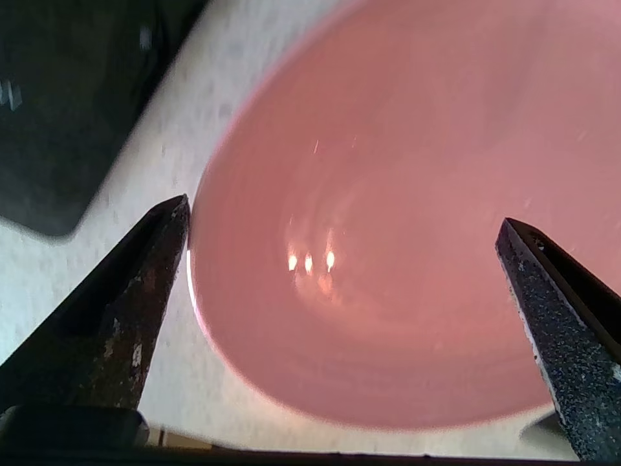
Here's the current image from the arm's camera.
[INFO] estimated 3D distance, the spot at pixel (502,439) to the spot at pixel (235,158): 30.6 cm.
[INFO] spatial distance the spot at pixel (125,28) to the spot at pixel (140,37): 0.4 cm.
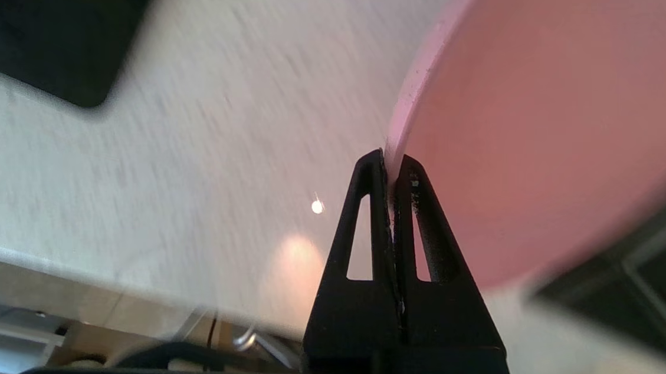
[INFO] estimated 3D distance, the spot at pixel (72,169) to the spot at pixel (68,184): 0.9 cm.
[INFO] spatial distance the spot at pixel (347,125) to the spot at pixel (101,248): 14.9 cm.
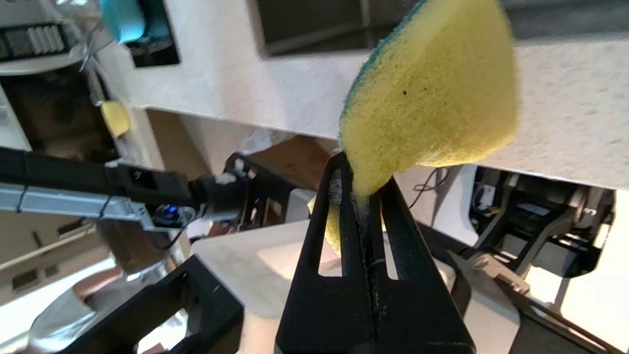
[INFO] estimated 3D distance, the spot at pixel (566,160) to the spot at pixel (546,195): 80.2 cm.
[INFO] spatial distance the spot at pixel (489,298) to the spot at pixel (198,279): 29.1 cm.
